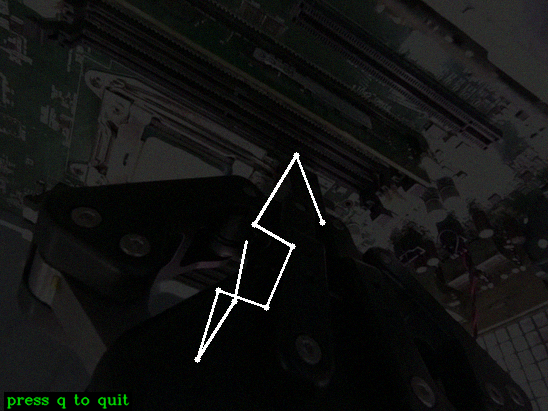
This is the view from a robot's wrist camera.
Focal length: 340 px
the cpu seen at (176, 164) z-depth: 15.8 cm
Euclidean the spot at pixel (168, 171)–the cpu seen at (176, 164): 0.6 cm
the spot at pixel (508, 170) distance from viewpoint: 14.7 cm
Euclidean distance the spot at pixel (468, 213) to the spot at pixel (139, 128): 16.0 cm
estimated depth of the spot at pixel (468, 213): 16.5 cm
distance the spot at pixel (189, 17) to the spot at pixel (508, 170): 14.2 cm
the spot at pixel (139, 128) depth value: 14.9 cm
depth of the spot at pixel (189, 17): 10.5 cm
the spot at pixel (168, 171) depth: 16.1 cm
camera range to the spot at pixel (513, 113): 13.0 cm
